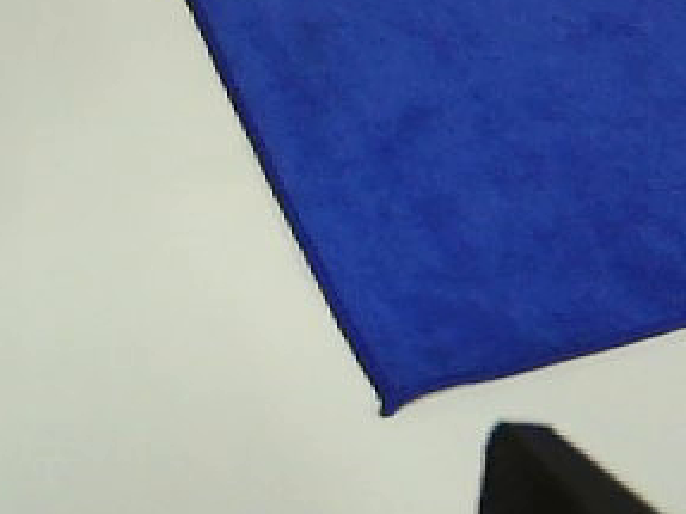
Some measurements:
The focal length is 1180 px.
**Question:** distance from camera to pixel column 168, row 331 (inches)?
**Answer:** Roughly 17.2 in from the viewpoint.

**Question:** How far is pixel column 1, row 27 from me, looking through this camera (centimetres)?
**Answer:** Maybe 52.4 cm.

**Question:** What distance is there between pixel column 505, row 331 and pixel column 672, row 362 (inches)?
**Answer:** The distance is about 2.3 in.

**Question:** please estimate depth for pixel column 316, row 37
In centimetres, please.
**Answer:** 53.2 cm, roughly.

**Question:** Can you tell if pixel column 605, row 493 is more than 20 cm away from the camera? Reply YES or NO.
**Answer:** NO

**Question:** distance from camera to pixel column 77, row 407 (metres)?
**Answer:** Roughly 0.414 m.

